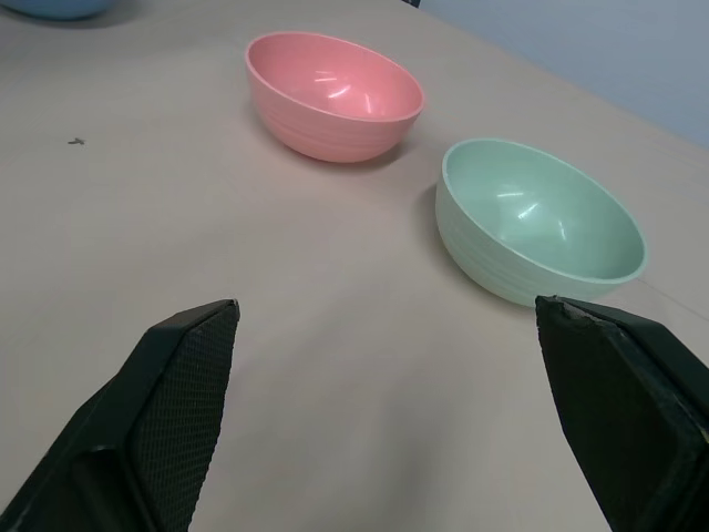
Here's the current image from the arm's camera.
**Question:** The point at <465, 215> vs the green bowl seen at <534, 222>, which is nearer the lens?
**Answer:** the point at <465, 215>

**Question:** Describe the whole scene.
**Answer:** A pink bowl and a light green bowl sit on a pale tabletop, with part of a blue object showing at the top left corner. Two dark gripper fingers reach in from the bottom corners. A small dark speck lies on the surface toward the left.

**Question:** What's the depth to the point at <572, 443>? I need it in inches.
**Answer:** approx. 3.2 inches

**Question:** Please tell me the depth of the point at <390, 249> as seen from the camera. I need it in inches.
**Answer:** approx. 10.9 inches

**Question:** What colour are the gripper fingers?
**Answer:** Black

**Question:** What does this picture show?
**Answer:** It shows a robot gripper's view of a pale table with bowls on it.

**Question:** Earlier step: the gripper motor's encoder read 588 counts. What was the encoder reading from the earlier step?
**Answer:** 588 counts

